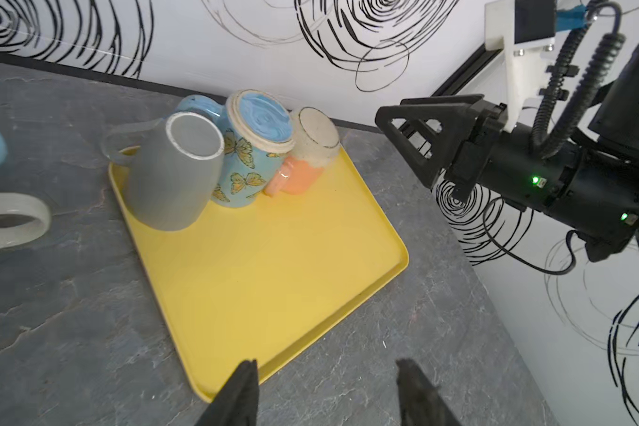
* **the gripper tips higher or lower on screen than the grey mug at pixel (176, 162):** lower
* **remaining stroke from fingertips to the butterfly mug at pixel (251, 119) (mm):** 265
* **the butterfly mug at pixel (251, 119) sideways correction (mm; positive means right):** -75
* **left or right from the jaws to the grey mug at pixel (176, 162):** left
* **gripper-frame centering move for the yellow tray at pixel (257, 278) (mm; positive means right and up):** [-78, -161]
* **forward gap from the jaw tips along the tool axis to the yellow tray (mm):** 227
